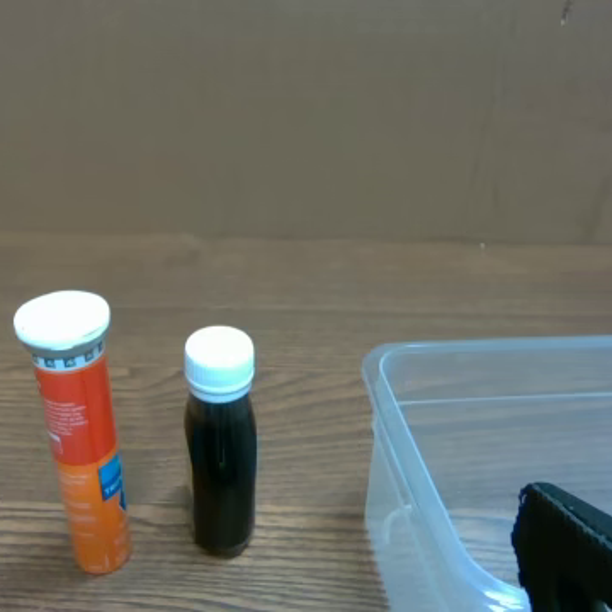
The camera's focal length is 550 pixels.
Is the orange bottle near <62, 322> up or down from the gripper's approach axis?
down
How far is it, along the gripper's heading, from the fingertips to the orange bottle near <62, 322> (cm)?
10.5
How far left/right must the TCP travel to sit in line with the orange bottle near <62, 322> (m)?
0.068 left
